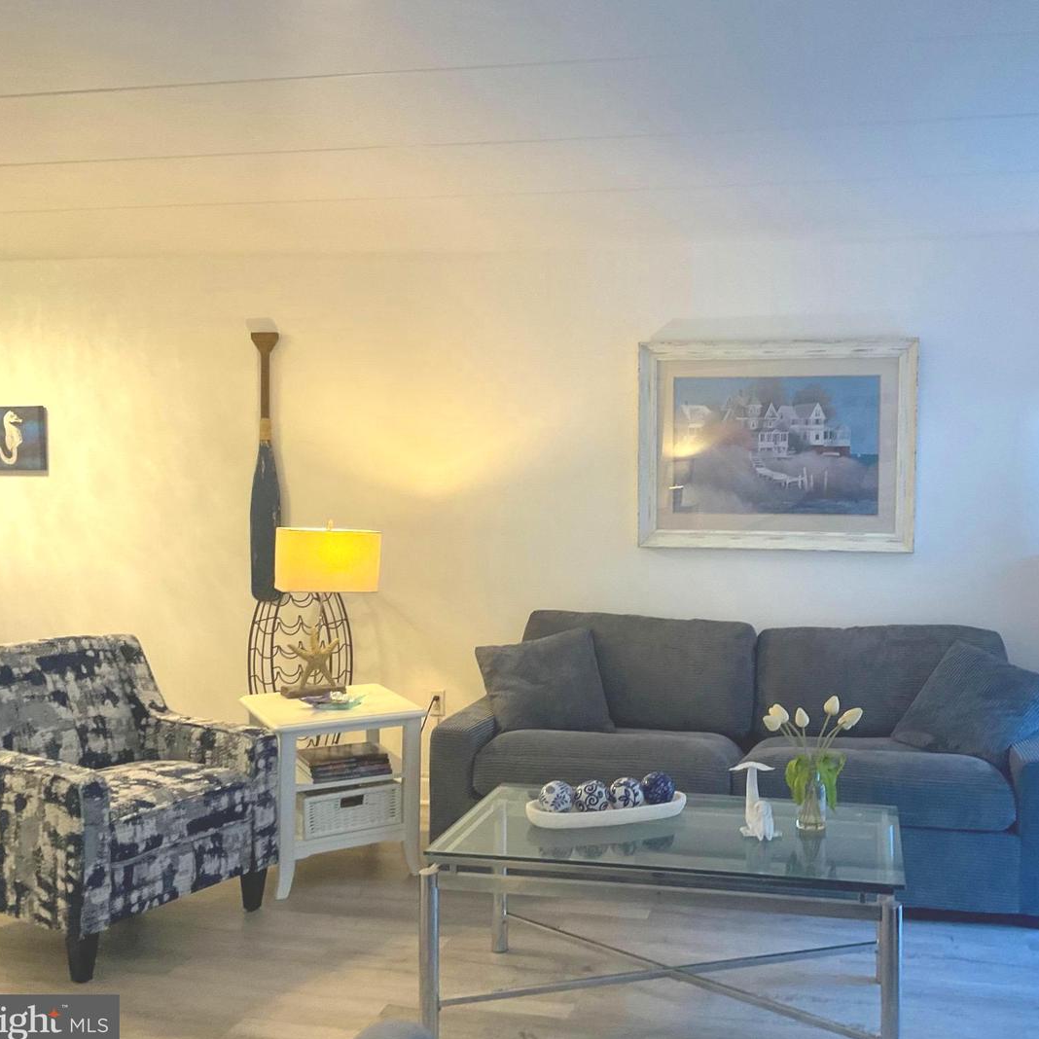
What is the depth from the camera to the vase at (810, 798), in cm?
330.7
